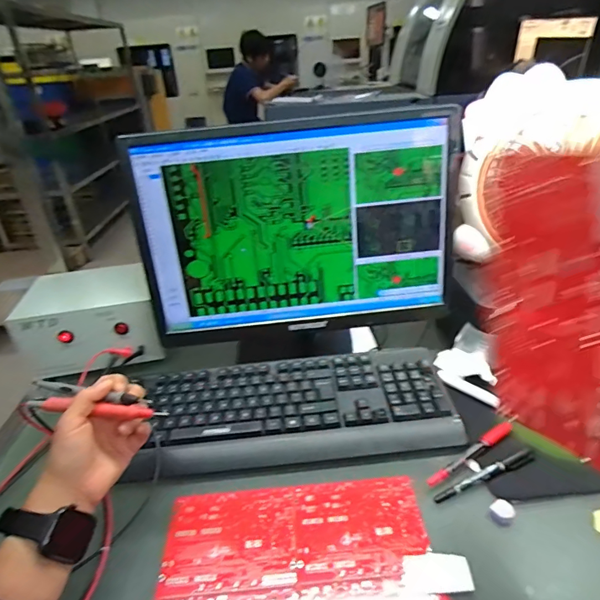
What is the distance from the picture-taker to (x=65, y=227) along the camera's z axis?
6.364ft

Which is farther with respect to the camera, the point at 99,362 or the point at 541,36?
the point at 541,36

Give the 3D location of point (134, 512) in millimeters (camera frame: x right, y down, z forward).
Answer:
(-175, 226, 453)

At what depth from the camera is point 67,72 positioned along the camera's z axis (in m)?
1.767

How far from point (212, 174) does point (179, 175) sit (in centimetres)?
4.2

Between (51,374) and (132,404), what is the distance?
0.970 ft

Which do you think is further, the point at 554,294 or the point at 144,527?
the point at 144,527

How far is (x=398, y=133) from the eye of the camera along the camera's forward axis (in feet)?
1.783

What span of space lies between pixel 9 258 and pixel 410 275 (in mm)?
1979

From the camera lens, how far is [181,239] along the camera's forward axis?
563 mm

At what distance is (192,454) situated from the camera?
0.498 meters

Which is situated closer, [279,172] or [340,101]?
[279,172]

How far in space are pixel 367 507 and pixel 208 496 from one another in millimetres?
172

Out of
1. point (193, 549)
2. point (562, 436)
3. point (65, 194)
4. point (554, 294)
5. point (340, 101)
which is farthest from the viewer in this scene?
point (340, 101)

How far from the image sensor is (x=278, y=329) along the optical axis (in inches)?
24.55

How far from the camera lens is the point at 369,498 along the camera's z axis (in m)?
0.458

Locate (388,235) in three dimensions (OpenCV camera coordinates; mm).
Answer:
(122, -89, 586)

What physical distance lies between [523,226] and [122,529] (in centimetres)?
47.0

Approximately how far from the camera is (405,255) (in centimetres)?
59.5

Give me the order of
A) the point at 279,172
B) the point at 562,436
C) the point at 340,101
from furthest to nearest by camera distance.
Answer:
1. the point at 340,101
2. the point at 279,172
3. the point at 562,436

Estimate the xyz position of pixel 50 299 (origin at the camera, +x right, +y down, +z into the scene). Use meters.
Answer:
(-0.393, -0.001, 0.672)

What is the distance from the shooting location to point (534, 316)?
34.1 cm

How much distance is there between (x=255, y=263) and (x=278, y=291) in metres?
0.053
